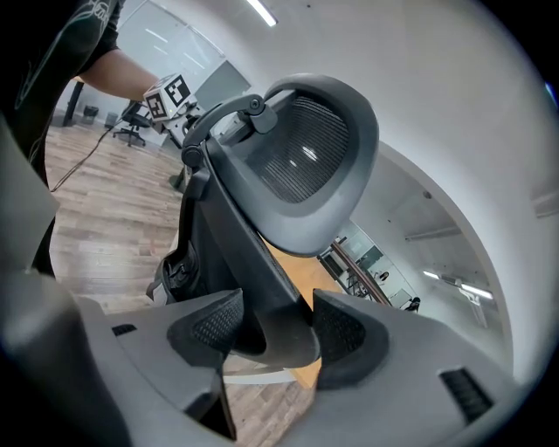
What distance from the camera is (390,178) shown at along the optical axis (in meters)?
3.369

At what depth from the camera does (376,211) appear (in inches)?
193.08

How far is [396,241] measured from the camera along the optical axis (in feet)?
15.048

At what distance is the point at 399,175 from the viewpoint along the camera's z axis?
3019mm

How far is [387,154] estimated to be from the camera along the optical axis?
3.950 feet

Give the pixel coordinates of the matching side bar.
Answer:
[252,253]
